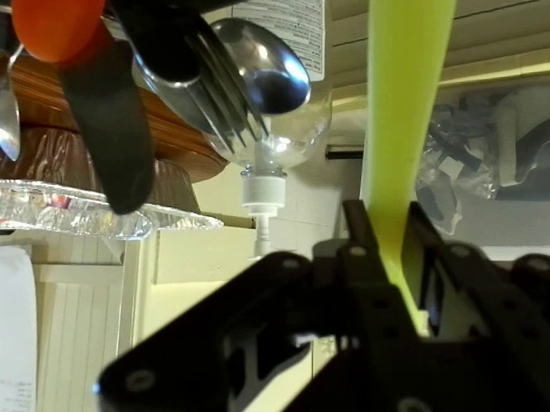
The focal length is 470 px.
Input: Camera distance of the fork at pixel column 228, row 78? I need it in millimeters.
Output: I'd say 201 mm.
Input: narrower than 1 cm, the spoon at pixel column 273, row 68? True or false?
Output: False
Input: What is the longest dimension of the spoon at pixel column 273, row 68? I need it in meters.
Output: It measures roughly 0.046 m.
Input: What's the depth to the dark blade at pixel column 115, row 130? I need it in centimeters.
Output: The dark blade at pixel column 115, row 130 sits about 14.1 cm away.
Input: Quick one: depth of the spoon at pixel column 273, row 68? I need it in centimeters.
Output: That's 20.9 cm.
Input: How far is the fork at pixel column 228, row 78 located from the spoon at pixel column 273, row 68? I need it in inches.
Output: About 0.8 in.
